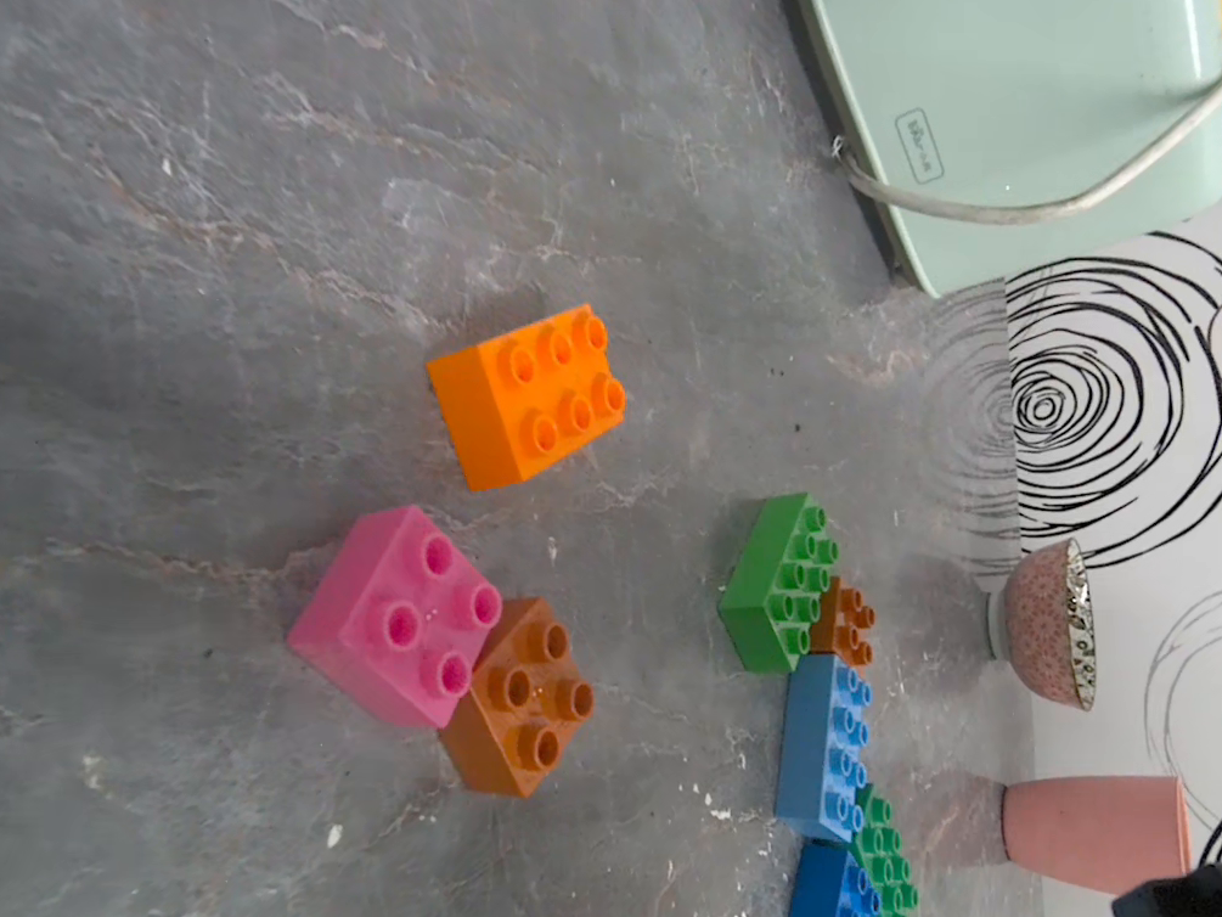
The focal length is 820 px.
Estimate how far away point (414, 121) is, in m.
0.20
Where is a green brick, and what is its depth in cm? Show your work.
Position in the image: (771, 601)
Opposite edges: (749, 669), (806, 496)
Apparent size = sqrt((806 - 749)^2 + (669 - 496)^2) = 182 px
Physical size ≈ 6.8 cm
Distance from the camera = focal length * physical size / apparent size = 820 * 6.8 / 182 = 30.6 cm
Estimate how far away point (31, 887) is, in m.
0.12
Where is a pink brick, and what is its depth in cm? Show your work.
Position in the image: (389, 631)
Opposite edges: (328, 572), (476, 659)
Apparent size = sqrt((476 - 328)^2 + (659 - 572)^2) = 172 px
Physical size ≈ 3.5 cm
Distance from the camera = focal length * physical size / apparent size = 820 * 3.5 / 172 = 16.7 cm
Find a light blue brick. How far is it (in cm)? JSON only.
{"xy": [827, 697], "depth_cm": 32.7}
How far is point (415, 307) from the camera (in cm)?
19.8
